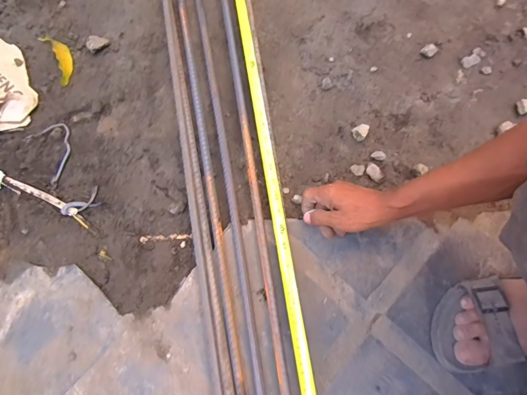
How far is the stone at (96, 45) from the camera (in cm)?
65.2
